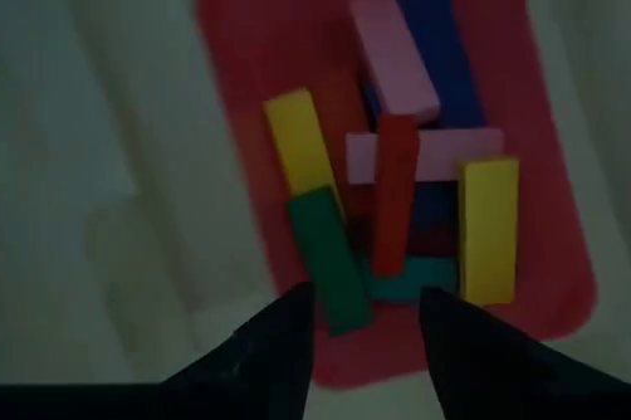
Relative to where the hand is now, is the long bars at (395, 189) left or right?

Right.

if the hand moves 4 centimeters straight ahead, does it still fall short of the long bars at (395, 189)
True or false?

True.

